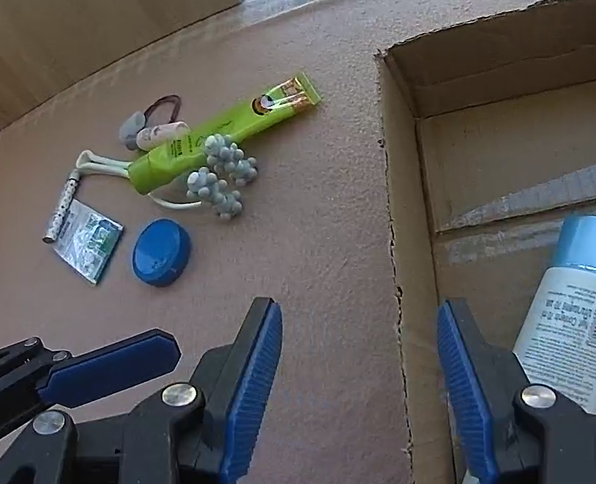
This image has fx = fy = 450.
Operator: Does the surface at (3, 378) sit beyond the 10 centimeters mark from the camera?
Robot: yes
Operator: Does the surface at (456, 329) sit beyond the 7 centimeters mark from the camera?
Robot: yes
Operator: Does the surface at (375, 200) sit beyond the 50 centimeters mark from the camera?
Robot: no
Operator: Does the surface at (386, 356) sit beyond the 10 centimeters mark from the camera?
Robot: yes
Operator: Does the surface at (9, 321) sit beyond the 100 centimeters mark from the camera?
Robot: no
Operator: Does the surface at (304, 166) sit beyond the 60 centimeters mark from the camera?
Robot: no
